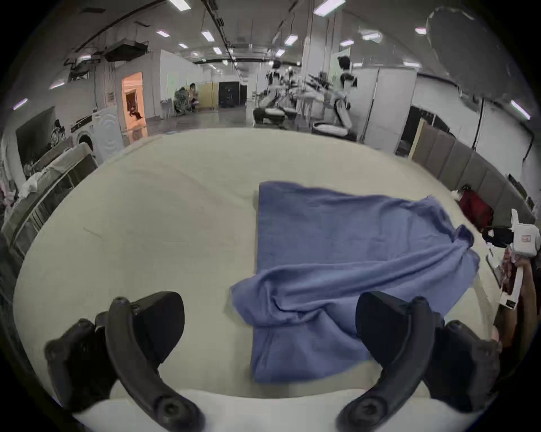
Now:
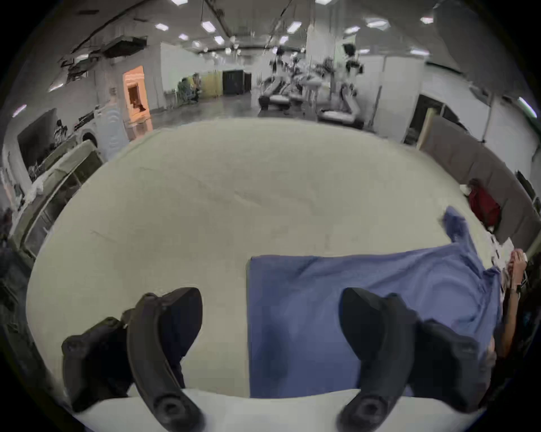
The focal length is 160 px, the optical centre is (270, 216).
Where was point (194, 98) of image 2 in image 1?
[190, 108]
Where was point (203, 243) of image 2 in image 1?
[201, 243]
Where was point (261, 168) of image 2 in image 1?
[258, 173]
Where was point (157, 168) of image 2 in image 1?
[154, 171]
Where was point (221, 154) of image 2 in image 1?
[219, 160]
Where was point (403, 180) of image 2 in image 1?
[396, 187]
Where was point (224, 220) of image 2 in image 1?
[222, 220]
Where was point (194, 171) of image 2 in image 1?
[192, 174]
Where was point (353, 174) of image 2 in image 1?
[347, 181]
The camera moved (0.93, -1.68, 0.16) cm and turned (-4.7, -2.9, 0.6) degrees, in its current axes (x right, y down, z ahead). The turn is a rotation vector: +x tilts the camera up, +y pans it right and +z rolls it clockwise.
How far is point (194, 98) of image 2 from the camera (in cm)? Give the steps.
Same point in image 1: (190, 108)
Lens distortion: too large to triangulate
Depth ≈ 473.4 cm
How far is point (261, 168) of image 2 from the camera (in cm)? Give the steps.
Same point in image 1: (258, 173)
Lens distortion: small
Corrected for the turn = (258, 173) rotated by (4.7, 2.9, -0.6) degrees = (265, 159)
Disparity in y = 159 − 168 = -9 px, too small to triangulate
Depth ≈ 32.3 cm
